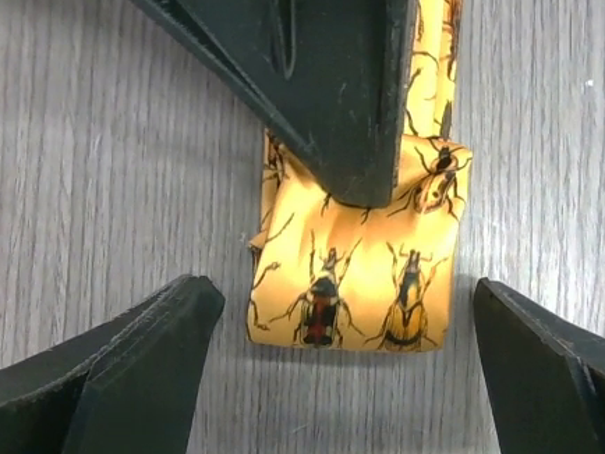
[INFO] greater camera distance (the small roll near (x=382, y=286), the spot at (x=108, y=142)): The spot at (x=108, y=142).
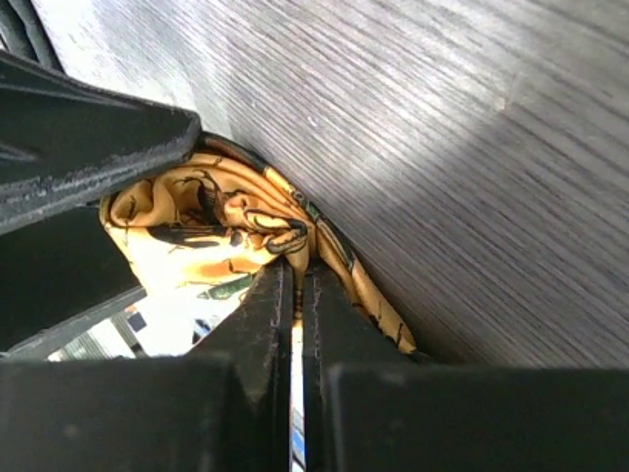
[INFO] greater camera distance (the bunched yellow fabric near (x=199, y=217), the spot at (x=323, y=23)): The bunched yellow fabric near (x=199, y=217).
